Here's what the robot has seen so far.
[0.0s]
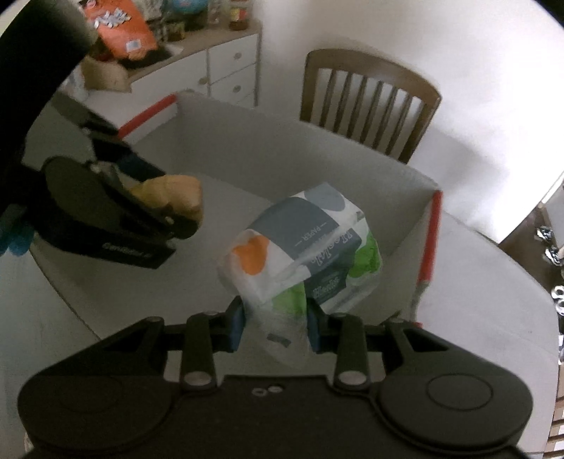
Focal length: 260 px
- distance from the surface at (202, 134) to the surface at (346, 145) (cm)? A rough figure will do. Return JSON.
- {"estimate_cm": 15}
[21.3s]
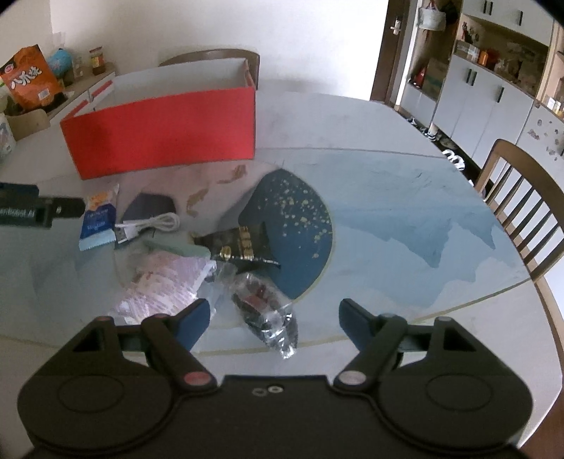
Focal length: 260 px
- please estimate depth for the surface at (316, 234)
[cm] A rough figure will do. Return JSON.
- {"estimate_cm": 28}
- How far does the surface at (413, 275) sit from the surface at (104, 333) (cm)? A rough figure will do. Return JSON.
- {"estimate_cm": 27}
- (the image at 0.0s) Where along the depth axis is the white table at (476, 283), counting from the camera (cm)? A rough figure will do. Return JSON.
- {"estimate_cm": 28}
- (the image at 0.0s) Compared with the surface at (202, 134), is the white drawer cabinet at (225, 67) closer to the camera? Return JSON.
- {"estimate": false}
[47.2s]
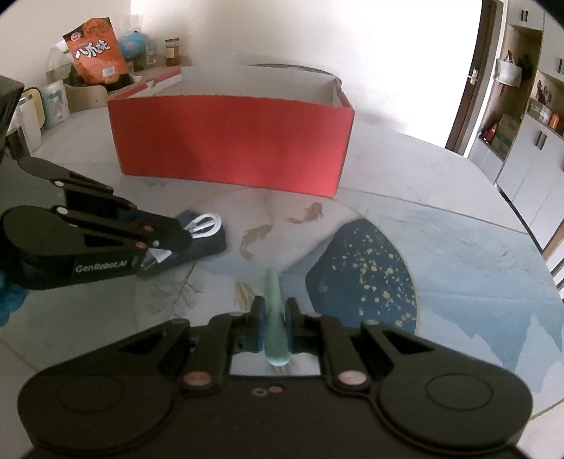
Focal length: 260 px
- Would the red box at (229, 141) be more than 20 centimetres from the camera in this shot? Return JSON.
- {"estimate": true}
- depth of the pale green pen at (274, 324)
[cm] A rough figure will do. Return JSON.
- {"estimate_cm": 12}
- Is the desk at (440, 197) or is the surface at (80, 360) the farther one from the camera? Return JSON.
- {"estimate": "desk at (440, 197)"}
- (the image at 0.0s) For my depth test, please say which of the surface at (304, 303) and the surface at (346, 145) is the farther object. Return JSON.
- {"estimate": "surface at (346, 145)"}
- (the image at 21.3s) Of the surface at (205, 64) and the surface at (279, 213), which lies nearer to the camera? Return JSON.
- {"estimate": "surface at (279, 213)"}
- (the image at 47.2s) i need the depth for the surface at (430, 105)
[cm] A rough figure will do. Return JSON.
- {"estimate_cm": 96}
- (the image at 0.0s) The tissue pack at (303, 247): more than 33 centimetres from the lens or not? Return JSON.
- {"estimate": false}
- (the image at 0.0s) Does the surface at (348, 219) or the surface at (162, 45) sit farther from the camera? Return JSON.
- {"estimate": "surface at (162, 45)"}
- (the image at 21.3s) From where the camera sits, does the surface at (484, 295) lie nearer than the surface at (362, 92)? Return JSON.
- {"estimate": true}
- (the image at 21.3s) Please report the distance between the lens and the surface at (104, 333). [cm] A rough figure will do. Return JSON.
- {"estimate_cm": 7}
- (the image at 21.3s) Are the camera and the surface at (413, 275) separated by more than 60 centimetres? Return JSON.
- {"estimate": false}
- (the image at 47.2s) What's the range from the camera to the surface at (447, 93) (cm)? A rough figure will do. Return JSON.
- {"estimate_cm": 89}
